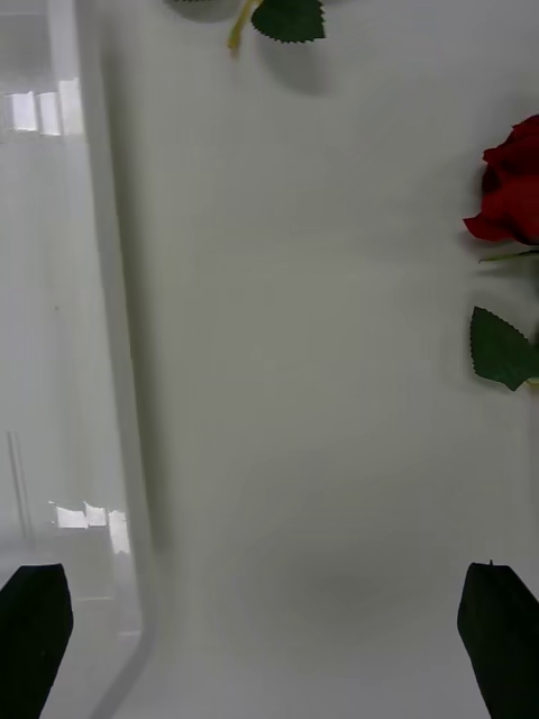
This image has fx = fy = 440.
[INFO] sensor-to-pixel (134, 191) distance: 23.9cm
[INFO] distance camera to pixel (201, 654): 28.4cm
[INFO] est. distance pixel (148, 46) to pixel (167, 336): 15.3cm
